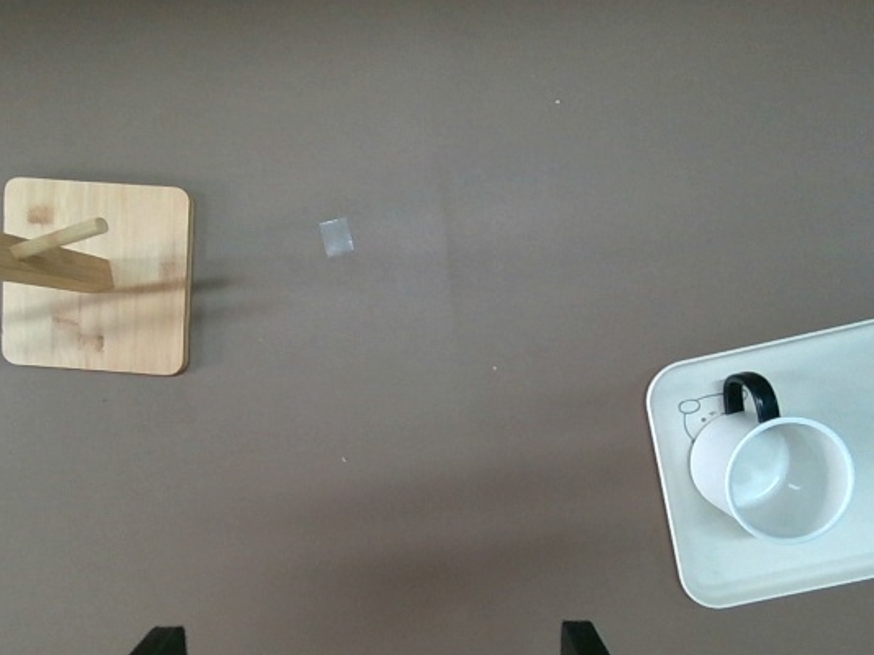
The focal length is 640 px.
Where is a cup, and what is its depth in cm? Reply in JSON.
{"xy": [778, 472], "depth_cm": 54.2}
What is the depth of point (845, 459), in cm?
45.6
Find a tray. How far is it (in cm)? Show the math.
Location: (861, 379)
Edge pixels: (786, 339), (836, 584)
Size in the image = sqrt((836 - 786)^2 + (584 - 339)^2) = 250 px
Real size ≈ 21.8 cm
Depth = focal length * real size / size in the image = 640 * 21.8 / 250 = 55.8 cm
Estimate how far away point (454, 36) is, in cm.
52.7
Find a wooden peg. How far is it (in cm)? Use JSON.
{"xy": [87, 228], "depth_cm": 39.0}
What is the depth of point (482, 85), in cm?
52.9
